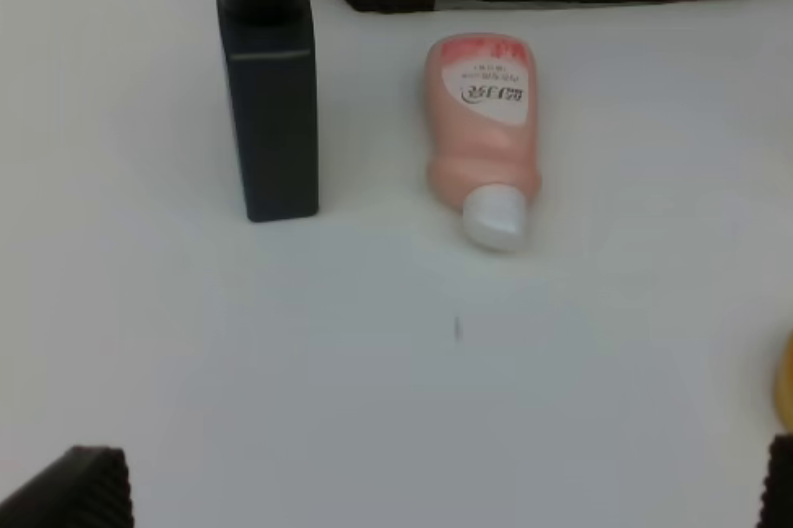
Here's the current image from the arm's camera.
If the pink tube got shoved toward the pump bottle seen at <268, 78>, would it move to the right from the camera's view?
no
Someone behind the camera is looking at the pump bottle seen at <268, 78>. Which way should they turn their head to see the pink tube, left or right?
right
